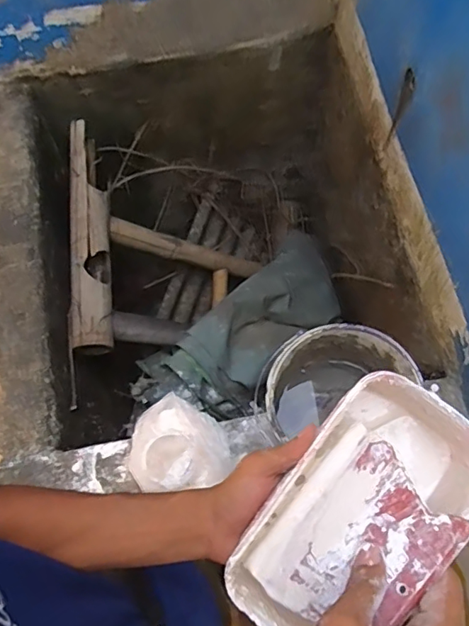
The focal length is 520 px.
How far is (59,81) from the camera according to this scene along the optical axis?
1.142 meters

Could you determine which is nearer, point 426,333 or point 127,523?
point 127,523

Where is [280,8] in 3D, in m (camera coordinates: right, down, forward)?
(0.092, -0.582, 1.090)

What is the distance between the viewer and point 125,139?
1307 mm

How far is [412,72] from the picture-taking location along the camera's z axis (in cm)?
81.4

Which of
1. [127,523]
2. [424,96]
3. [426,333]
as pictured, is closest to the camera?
[127,523]

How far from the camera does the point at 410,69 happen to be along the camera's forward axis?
2.676 feet

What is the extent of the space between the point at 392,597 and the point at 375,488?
6.5 centimetres

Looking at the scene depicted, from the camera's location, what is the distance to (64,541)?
0.392 metres

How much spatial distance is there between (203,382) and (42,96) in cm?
68.6

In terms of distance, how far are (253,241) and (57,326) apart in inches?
34.37

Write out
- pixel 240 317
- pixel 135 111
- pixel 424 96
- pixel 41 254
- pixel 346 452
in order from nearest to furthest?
1. pixel 346 452
2. pixel 424 96
3. pixel 41 254
4. pixel 240 317
5. pixel 135 111

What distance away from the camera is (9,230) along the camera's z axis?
0.985 metres

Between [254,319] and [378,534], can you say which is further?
[254,319]

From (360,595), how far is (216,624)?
0.374 metres

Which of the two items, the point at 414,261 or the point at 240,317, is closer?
the point at 414,261

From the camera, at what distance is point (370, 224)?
1.092 m

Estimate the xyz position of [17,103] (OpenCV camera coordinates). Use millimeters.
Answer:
(-424, -401, 1087)

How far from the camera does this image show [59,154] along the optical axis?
4.269 feet

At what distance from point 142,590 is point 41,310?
1.801 ft

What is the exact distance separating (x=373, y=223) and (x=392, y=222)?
9.6 cm

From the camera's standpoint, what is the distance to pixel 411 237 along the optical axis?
35.19 inches

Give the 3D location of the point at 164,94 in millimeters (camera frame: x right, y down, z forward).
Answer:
(-155, -475, 1227)
